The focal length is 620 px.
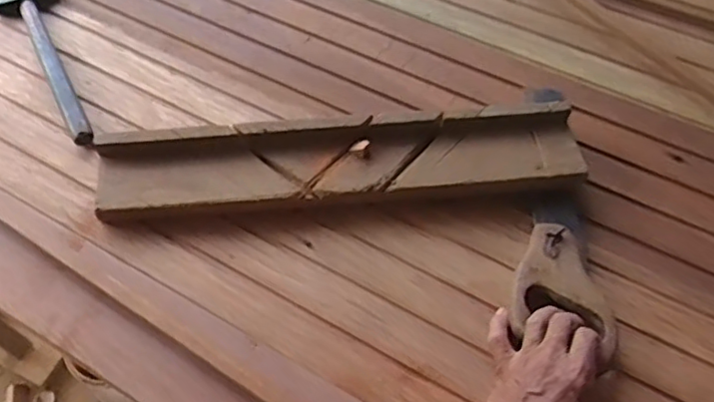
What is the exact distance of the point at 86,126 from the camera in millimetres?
698

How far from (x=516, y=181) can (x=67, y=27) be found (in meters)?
0.613

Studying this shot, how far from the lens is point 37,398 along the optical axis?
1.348 meters

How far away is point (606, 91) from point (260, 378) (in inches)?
21.78

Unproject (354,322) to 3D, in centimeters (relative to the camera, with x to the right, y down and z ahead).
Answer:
(-0.5, 12.0, 61.8)

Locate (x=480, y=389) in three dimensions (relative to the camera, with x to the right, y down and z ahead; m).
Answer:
(0.112, 0.174, 0.593)

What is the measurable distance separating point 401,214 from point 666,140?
1.080ft

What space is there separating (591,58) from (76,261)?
0.668m

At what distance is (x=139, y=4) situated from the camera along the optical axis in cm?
84.3

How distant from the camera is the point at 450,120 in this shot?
2.320 ft

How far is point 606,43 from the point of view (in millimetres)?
832

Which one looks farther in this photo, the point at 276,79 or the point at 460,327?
the point at 276,79

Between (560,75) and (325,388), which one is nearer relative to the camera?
(325,388)

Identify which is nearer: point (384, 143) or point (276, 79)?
point (384, 143)

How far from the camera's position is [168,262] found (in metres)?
0.630

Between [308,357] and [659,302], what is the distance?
0.353 m

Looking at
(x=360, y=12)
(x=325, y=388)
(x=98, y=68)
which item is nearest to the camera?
(x=325, y=388)

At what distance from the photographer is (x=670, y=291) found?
2.177 ft

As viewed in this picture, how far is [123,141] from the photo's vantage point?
0.659m

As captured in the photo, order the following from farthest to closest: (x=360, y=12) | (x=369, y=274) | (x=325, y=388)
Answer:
(x=360, y=12) > (x=369, y=274) > (x=325, y=388)

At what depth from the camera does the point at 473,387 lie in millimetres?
594

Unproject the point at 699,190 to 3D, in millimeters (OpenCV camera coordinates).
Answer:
(374, -12, 737)

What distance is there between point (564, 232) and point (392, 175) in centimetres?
18.3
